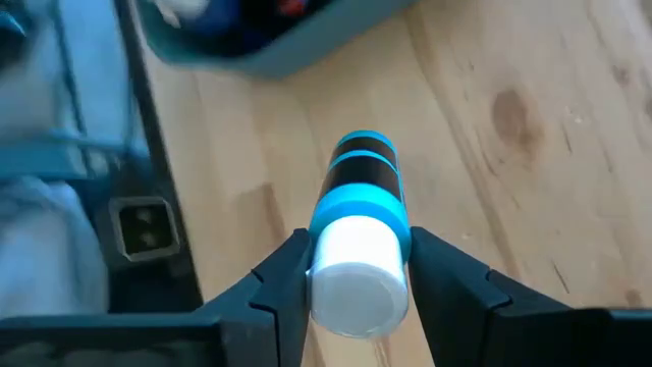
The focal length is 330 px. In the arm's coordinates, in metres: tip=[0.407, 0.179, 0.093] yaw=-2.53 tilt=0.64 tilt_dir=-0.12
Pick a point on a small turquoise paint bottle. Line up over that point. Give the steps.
Small turquoise paint bottle: at (359, 208)
Spot straight below the gripper: (364, 240)
Gap right in the picture ≈ 0.005 m
Gap up in the picture ≈ 0.010 m
Picture right, in the arm's axes = (cos(yaw), sin(yaw)) = (cos(-2.53), sin(-2.53)) = (-0.819, -0.574)
Picture up, in the arm's axes = (-sin(yaw), cos(yaw)) = (0.574, -0.819)
Move = gap right × picture right + gap up × picture up = 0.005 × (-0.819, -0.574) + 0.010 × (0.574, -0.819) = (0.002, -0.011) m
Goal = tip + move = (0.407, 0.179) + (0.002, -0.011) = (0.409, 0.168) m
Distance to move = √(0.002² + (-0.011)²) = 0.011 m
Lined up before the move (within 0.02 m)? 0.011 < 0.02, so yes
